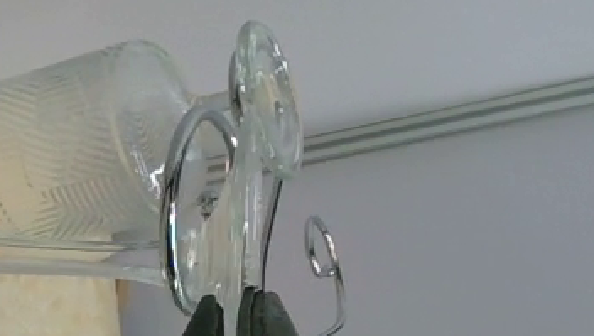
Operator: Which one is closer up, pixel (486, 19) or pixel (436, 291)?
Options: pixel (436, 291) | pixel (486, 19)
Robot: pixel (486, 19)
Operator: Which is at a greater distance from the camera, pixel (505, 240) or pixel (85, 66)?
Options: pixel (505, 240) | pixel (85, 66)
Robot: pixel (505, 240)
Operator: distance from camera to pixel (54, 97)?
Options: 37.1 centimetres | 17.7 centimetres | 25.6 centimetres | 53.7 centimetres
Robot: 25.6 centimetres
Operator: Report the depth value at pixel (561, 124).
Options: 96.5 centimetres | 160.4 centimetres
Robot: 96.5 centimetres
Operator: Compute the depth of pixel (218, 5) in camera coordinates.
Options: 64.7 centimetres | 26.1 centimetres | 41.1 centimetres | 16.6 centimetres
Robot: 64.7 centimetres
